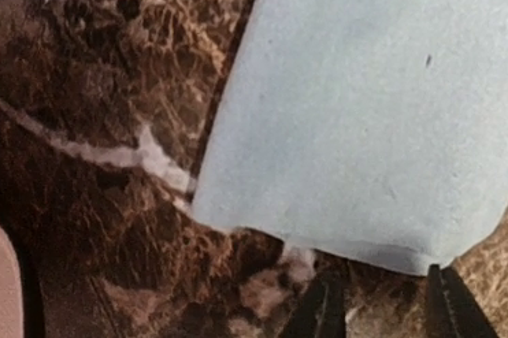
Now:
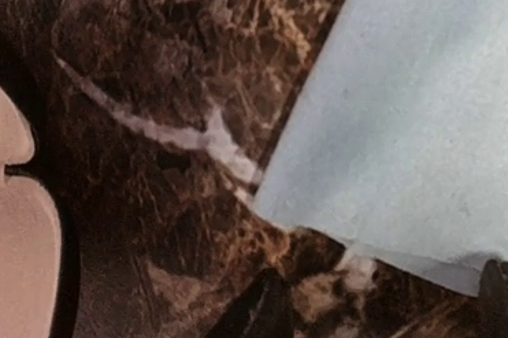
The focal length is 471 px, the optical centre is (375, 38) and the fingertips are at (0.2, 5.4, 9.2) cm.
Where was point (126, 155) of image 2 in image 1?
[68, 180]
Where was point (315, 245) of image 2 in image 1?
[255, 243]
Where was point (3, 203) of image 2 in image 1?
out of view
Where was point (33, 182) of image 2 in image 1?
out of view
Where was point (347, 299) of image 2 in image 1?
[293, 290]
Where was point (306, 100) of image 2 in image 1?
[226, 108]
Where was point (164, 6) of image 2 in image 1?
[85, 32]
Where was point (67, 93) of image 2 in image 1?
[5, 128]
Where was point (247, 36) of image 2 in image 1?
[164, 52]
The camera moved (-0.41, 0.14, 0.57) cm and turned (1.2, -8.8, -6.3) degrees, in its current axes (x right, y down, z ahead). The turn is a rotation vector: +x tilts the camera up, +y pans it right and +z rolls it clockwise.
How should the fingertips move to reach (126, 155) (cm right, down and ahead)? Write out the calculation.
Match in image 1: (68, 180)
Lens distortion: too large to triangulate
Depth by eye ~ 9.5 cm
Right of the camera ~ -5.7 cm
Down from the camera ~ 2.7 cm
From the fingertips = (right, down, depth) - fingertips = (-5.7, 2.7, 9.5) - (0.2, 5.4, 9.2) = (-5.9, -2.7, 0.3) cm
Would closing now pinch that exact spot? no
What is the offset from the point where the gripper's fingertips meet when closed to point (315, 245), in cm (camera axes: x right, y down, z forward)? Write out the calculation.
Match in image 1: (255, 243)
Lens distortion: too large to triangulate
Depth by eye ~ 9.5 cm
Right of the camera ~ -1.3 cm
Down from the camera ~ 4.5 cm
From the fingertips = (right, down, depth) - fingertips = (-1.3, 4.5, 9.5) - (0.2, 5.4, 9.2) = (-1.5, -0.9, 0.3) cm
Would closing now pinch that exact spot? maybe
